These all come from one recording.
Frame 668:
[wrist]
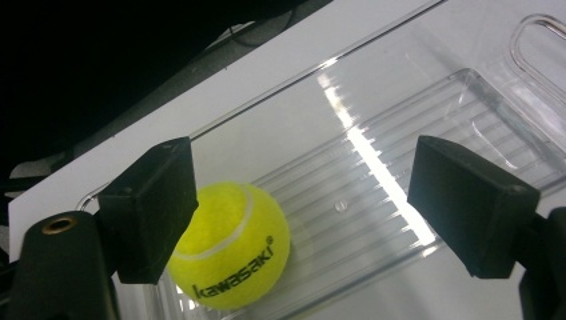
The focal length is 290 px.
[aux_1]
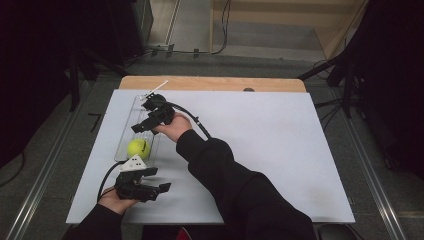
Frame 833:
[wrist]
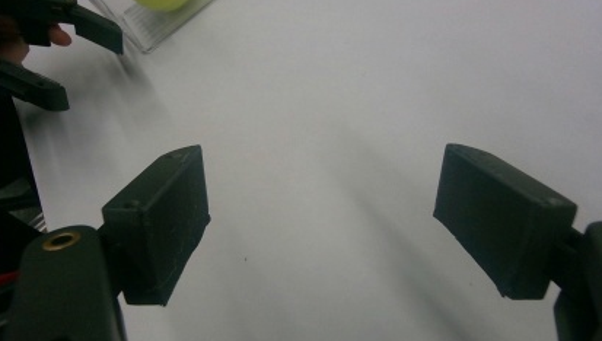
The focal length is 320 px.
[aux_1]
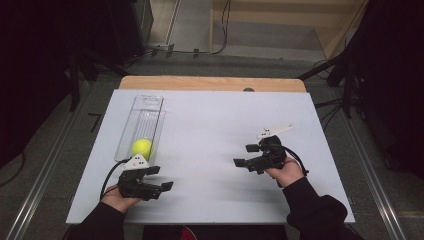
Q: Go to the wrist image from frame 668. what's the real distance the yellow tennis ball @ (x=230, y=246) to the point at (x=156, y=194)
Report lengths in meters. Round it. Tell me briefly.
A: Close to 0.08 m.
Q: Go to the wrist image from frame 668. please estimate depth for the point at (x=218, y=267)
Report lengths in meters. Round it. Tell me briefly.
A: 0.14 m.
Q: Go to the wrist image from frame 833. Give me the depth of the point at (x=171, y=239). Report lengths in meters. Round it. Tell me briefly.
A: Approximately 0.08 m.
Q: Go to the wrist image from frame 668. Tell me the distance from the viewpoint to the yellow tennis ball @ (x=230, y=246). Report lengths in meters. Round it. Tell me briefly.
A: The camera is 0.14 m from the yellow tennis ball @ (x=230, y=246).
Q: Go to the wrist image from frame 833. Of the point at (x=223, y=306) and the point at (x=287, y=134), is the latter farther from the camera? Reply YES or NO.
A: YES
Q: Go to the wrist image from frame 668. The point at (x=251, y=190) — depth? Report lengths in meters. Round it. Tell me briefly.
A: The point at (x=251, y=190) sits about 0.16 m away.
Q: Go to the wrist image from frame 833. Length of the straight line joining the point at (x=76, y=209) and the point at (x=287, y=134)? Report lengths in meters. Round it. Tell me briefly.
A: Roughly 0.18 m.
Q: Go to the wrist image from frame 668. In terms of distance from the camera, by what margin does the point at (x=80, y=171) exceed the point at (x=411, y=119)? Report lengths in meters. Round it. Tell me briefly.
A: I'd say 0.08 m.
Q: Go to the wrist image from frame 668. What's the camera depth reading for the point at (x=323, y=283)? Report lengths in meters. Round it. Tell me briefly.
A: Depth: 0.17 m.
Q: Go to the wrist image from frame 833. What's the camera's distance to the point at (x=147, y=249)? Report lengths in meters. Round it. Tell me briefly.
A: Maybe 0.07 m.
